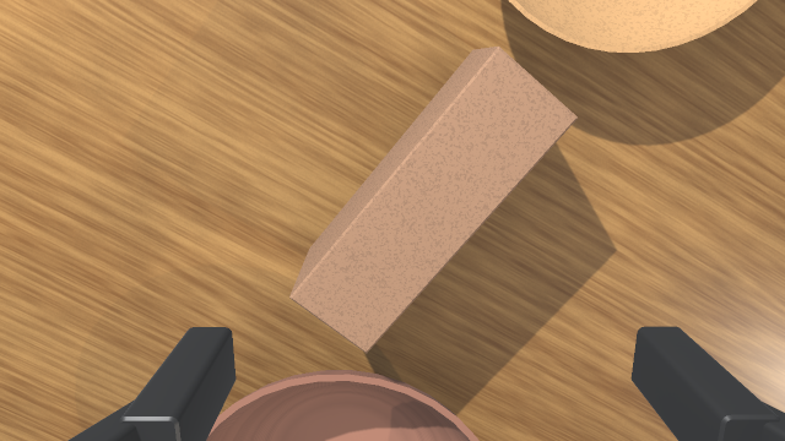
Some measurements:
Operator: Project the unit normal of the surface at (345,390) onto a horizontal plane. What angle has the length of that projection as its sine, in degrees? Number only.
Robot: 34
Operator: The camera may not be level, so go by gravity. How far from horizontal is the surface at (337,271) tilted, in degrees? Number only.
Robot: 0
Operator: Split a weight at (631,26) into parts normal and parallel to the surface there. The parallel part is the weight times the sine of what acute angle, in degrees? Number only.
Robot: 50
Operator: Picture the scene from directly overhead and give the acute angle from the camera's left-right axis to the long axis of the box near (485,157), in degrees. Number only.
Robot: 51
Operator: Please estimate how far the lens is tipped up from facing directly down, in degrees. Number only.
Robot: 16
